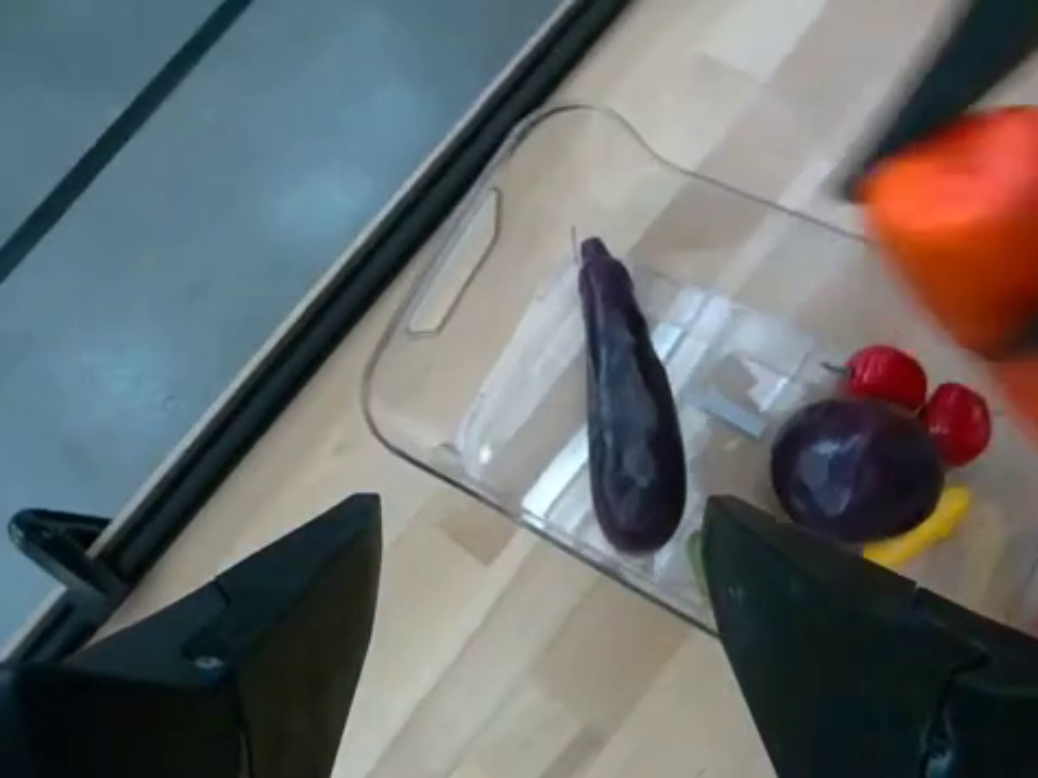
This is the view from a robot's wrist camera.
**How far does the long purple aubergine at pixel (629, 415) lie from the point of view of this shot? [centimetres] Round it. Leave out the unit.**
32

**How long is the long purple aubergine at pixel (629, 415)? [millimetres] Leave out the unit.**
148

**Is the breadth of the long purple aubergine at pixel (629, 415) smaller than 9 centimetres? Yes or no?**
yes

